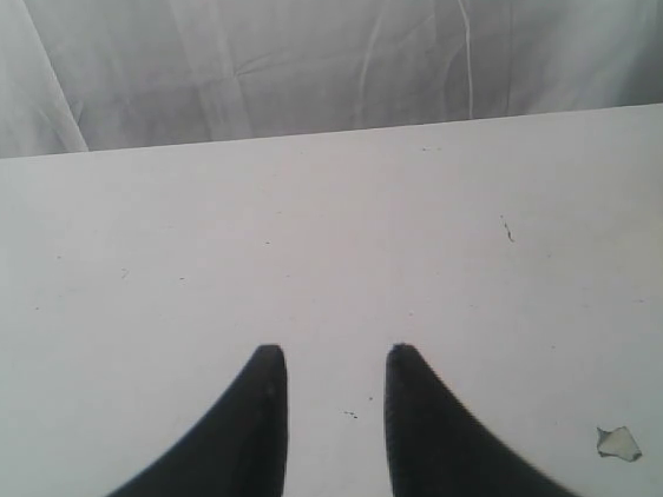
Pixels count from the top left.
Q: What's the depth to pixel <104, 489>? A rough figure will do. Don't use digits.
A: thirty-two centimetres
Q: Depth-wise, which is further back, pixel <274, 118> or pixel <163, 357>?
A: pixel <274, 118>
Q: Estimate the camera's range to pixel <7, 401>. A rough figure will do. Don't use digits.
A: thirty-nine centimetres
